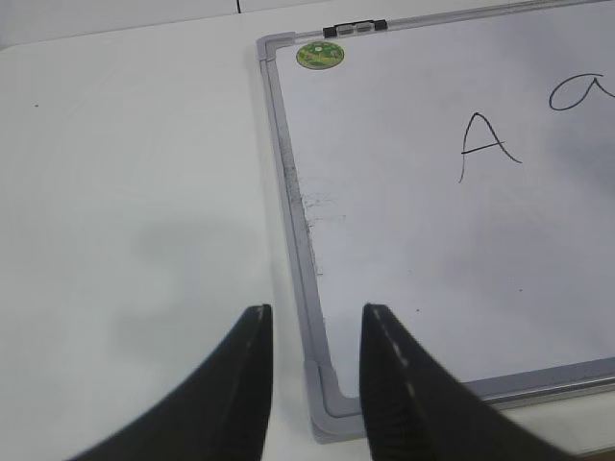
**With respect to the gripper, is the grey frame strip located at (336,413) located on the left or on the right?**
right

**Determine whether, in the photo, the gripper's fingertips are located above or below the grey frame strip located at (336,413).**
above

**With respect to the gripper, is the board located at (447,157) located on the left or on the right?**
right

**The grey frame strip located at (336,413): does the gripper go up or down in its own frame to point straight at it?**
down

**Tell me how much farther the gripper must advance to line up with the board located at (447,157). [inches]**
12.0 inches

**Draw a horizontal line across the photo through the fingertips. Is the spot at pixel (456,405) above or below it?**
below

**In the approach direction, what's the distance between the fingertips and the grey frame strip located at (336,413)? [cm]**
12.1 centimetres

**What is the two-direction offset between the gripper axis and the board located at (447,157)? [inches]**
right by 4.6 inches / down by 1.2 inches

